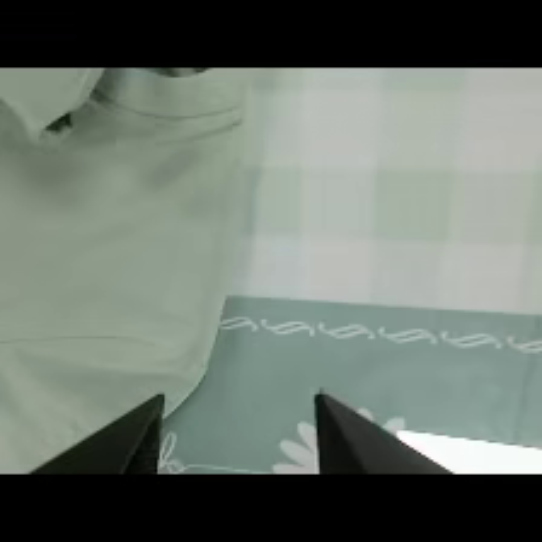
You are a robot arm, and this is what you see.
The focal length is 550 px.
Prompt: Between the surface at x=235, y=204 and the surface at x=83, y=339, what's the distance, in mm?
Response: About 141 millimetres.

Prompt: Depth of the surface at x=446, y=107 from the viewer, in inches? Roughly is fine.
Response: About 11 inches.

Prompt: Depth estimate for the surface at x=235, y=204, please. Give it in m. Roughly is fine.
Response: About 0.32 metres.

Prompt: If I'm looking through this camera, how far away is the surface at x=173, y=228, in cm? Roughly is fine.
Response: About 33 centimetres.

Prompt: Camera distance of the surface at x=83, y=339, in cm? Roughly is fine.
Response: About 37 centimetres.

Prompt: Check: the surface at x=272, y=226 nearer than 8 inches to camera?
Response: No.

